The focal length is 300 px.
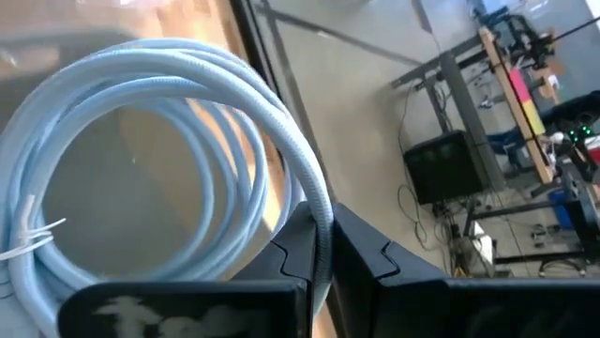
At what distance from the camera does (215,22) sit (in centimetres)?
33.0

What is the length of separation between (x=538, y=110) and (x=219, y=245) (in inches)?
130.55

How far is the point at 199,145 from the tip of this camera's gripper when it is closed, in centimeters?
10.6

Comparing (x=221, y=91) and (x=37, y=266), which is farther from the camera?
(x=37, y=266)

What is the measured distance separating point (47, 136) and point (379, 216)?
2124 millimetres

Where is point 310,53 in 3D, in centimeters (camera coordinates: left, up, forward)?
(-8.9, 78.2, 209.5)

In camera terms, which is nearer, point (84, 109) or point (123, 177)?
point (84, 109)

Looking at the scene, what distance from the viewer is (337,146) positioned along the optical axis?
1.992 meters

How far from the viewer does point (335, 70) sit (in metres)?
2.259

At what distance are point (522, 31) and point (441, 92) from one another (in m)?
0.843

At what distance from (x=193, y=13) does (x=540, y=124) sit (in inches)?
112.91

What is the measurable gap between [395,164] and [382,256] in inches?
99.11

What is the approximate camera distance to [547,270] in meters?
2.512

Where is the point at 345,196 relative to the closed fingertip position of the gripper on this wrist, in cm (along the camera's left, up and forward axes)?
(-28.6, -15.9, 179.9)

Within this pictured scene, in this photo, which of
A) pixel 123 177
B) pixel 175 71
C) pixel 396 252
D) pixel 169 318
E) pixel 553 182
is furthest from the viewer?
pixel 553 182

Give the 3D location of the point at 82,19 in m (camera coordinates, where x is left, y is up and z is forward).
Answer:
(0.164, 0.113, 0.231)

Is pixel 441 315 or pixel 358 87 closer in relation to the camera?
pixel 441 315

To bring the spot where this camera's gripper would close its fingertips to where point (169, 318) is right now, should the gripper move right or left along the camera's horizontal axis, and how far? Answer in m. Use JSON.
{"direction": "left", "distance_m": 0.026}

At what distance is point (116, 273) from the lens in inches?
7.67

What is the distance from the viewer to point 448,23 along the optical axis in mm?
4630

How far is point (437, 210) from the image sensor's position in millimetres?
2709

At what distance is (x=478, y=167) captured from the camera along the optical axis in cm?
229.8

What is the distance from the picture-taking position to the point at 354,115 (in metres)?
2.262

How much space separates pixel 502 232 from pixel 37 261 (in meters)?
3.985

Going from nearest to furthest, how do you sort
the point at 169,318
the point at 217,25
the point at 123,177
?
the point at 169,318 → the point at 123,177 → the point at 217,25

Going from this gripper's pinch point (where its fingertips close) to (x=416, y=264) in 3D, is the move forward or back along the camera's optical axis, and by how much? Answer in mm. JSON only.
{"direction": "back", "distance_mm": 44}

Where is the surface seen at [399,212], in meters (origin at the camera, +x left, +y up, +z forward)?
(-0.768, -0.334, 2.297)
